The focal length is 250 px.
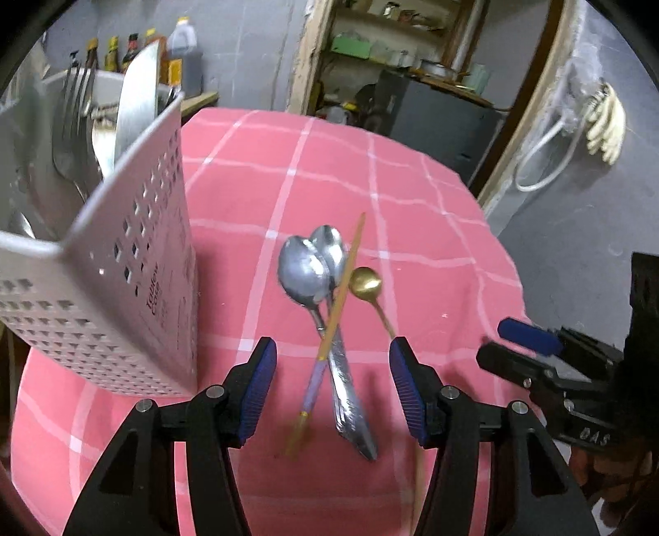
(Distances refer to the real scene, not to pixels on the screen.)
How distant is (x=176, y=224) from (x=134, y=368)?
7.3 cm

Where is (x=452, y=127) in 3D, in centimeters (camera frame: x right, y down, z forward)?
(53.4, -65.9, 87.1)

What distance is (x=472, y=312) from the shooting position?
210 mm

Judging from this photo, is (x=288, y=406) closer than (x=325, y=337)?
Yes

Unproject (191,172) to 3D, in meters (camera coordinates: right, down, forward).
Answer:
(-0.156, -0.118, 0.235)

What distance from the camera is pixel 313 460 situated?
0.12 meters

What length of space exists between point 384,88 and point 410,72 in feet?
0.61

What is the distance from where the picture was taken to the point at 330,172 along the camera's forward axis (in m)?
0.29

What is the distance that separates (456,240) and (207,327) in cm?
27.0

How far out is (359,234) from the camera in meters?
0.24

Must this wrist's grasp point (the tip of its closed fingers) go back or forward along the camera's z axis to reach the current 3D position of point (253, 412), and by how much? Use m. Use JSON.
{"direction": "back", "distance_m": 0.051}

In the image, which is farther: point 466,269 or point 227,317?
point 466,269

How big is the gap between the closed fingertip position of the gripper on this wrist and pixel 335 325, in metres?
0.05

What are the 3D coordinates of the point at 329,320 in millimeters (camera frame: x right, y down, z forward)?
(-1, 30, 179)

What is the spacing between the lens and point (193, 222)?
201 millimetres

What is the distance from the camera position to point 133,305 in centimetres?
6.0

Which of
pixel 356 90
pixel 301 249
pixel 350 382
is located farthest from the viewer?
pixel 356 90

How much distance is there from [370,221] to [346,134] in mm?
206

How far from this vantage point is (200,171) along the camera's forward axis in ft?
0.79

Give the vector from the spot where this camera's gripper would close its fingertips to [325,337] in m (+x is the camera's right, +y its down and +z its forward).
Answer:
(-0.003, 0.006, 0.041)

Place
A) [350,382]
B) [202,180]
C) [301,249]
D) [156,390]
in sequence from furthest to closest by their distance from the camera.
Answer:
[202,180]
[301,249]
[350,382]
[156,390]

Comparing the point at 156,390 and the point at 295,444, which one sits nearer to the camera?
the point at 156,390

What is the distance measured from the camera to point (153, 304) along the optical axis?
7.7 centimetres

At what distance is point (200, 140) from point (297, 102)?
0.42 meters

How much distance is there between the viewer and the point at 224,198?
227 mm

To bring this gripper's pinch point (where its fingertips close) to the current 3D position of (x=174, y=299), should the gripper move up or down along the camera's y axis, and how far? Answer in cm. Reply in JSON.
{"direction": "up", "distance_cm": 2.4}

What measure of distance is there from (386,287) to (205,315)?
0.15m
